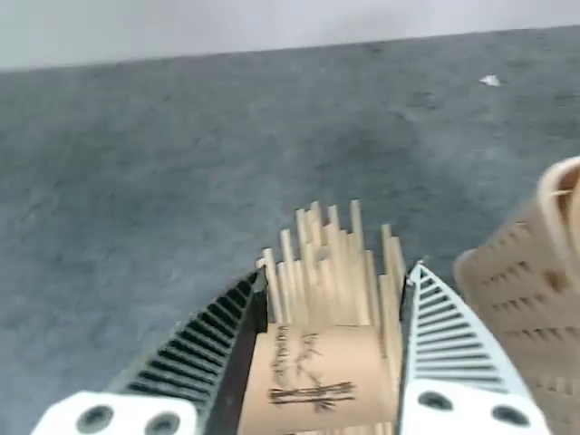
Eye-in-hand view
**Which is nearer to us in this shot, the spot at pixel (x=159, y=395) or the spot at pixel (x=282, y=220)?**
When the spot at pixel (x=159, y=395) and the spot at pixel (x=282, y=220) are compared by distance to the camera, the closer is the spot at pixel (x=159, y=395).

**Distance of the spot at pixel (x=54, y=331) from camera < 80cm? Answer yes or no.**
yes

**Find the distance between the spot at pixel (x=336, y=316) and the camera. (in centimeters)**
In camera coordinates, the spot at pixel (x=336, y=316) has a depth of 33.6cm.

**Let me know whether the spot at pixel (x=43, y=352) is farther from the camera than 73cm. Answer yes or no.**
no

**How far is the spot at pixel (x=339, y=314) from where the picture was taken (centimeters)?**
The camera's distance to the spot at pixel (x=339, y=314) comes out to 33.6cm.

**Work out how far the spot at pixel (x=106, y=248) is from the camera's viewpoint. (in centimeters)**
The spot at pixel (x=106, y=248) sits 36.8cm from the camera.

